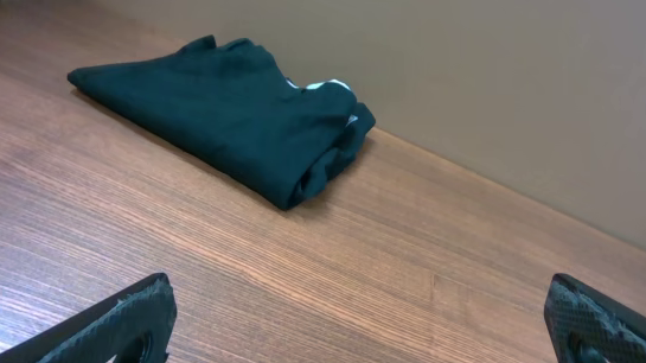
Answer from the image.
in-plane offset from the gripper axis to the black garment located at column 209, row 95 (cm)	17.4 left, 5.5 down
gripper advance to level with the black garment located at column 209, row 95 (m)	0.347
